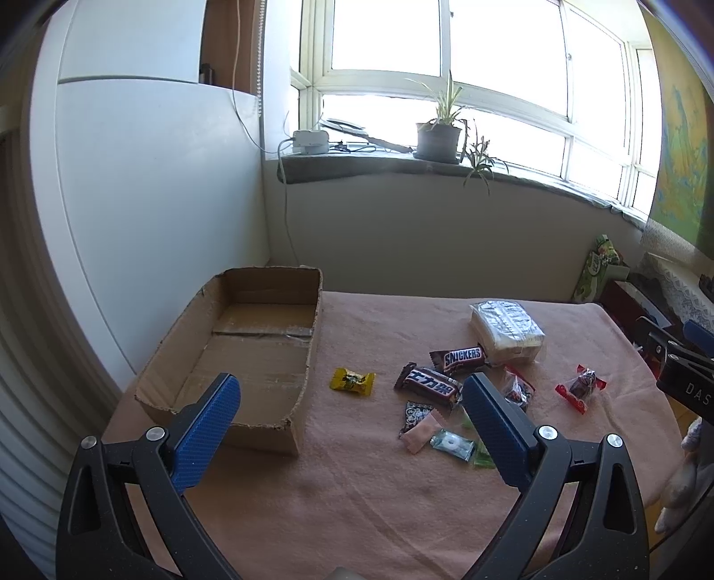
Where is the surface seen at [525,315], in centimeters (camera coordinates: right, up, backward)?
(24.9, -2.6, -33.7)

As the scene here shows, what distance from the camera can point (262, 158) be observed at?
69.9 centimetres

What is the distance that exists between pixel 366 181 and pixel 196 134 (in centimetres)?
47.3

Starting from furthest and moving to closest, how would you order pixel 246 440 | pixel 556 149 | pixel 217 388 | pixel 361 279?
pixel 556 149
pixel 361 279
pixel 246 440
pixel 217 388

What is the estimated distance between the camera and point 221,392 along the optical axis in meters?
0.092

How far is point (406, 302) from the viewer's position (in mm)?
440

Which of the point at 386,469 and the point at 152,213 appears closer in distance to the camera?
the point at 386,469

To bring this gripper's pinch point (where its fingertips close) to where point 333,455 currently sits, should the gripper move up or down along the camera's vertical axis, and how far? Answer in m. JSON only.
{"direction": "down", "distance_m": 0.112}

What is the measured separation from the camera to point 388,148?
1019mm

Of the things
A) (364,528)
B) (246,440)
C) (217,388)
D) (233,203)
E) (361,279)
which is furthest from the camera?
(361,279)

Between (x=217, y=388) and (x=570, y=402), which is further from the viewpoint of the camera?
(x=570, y=402)

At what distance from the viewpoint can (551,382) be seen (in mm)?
284

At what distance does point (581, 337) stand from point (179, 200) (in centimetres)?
72.8

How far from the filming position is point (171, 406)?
0.243 metres

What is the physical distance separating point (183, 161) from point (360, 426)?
478mm

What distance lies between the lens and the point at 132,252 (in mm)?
281

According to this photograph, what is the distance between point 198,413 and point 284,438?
0.456ft

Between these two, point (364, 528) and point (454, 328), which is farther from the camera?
point (454, 328)

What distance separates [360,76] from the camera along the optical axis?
43.27 inches

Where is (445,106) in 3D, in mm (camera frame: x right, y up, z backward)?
(276, 564, -641)

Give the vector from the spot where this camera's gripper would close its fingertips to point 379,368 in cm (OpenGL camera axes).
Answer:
(3.4, -5.2, -19.1)

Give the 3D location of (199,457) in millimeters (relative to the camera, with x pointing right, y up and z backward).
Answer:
(-50, -53, -68)

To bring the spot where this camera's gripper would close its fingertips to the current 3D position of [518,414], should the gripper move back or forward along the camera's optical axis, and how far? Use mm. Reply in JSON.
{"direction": "back", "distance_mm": 57}

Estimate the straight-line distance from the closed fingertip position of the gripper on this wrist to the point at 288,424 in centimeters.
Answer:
9.7

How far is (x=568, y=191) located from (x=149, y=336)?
1168 mm

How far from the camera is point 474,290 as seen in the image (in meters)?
0.879

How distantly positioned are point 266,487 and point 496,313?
1.175 feet
